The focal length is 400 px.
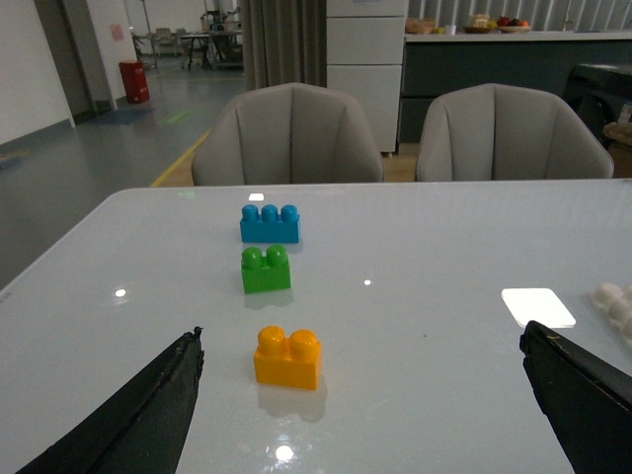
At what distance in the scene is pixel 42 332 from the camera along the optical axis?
1.604 ft

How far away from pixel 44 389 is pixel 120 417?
1.452 ft

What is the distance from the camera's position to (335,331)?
47.3 centimetres

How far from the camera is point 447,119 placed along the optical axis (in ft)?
3.308

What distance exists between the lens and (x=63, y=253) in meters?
0.652

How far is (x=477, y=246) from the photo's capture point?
2.096 feet

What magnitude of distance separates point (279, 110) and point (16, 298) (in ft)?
2.377

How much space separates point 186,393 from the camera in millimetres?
89

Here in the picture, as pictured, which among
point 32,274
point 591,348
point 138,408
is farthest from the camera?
point 32,274

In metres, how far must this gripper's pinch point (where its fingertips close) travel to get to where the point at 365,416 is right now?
0.311

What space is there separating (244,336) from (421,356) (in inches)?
8.06

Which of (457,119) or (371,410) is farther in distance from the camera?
(457,119)

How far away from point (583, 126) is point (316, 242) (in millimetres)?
787

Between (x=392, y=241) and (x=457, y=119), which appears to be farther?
(x=457, y=119)

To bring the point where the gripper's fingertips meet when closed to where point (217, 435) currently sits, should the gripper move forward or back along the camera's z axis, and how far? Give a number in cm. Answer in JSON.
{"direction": "forward", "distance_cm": 25.8}

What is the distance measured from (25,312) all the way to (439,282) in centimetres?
56.6

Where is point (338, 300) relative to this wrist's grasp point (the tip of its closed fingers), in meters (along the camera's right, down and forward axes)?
(0.020, 0.055, 0.423)

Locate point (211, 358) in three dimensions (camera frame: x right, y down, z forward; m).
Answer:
(-0.116, 0.129, 0.439)

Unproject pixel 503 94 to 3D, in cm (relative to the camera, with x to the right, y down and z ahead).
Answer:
(49.5, -39.3, 103.7)

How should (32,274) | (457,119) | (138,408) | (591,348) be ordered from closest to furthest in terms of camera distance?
(138,408) → (591,348) → (32,274) → (457,119)

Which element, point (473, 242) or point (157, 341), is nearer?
point (157, 341)

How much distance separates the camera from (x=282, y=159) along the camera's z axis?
1062 mm

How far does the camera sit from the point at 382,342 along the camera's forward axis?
0.456 m

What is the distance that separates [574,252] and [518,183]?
0.294m

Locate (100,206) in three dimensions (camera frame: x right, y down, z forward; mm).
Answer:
(-444, -74, 805)

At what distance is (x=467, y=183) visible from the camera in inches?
34.24

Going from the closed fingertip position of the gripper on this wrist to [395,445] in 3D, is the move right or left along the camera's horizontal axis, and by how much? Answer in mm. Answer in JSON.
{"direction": "right", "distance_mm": 62}
